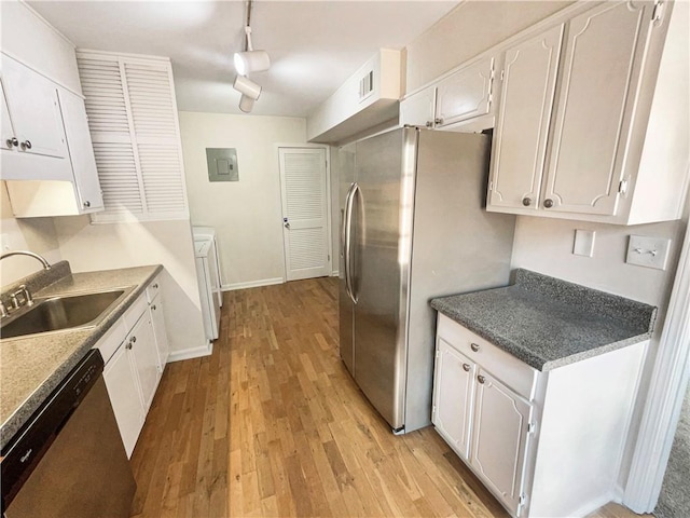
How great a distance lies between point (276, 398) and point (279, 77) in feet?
8.91

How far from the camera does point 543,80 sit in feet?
4.02

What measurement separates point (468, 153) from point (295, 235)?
11.5 feet

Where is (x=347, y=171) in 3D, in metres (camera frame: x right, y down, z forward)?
(0.02, -0.61, 2.08)

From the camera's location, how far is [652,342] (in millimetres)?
1257

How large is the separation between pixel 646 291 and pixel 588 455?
746 millimetres

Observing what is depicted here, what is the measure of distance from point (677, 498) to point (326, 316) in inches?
112

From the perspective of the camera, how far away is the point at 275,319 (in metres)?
3.53

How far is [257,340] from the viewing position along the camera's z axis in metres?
3.06

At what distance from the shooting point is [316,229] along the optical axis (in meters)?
4.88

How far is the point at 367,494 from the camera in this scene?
4.99 ft

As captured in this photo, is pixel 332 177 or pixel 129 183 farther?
pixel 332 177

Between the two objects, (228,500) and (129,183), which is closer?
(228,500)

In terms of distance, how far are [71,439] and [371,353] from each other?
1.48 metres

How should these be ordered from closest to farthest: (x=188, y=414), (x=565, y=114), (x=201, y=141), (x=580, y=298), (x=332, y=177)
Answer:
1. (x=565, y=114)
2. (x=580, y=298)
3. (x=188, y=414)
4. (x=201, y=141)
5. (x=332, y=177)

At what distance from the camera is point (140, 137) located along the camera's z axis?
2250 millimetres

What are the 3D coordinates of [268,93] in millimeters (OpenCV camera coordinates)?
(-804, -1750, 3174)

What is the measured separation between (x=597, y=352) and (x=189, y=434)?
222 cm

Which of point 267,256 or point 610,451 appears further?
point 267,256

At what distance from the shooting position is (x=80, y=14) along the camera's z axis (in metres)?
1.64

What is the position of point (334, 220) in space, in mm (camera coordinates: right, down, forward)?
(-168, -628, 4922)

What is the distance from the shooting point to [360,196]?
189 cm

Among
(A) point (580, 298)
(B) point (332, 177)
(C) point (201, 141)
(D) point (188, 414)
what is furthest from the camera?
(B) point (332, 177)
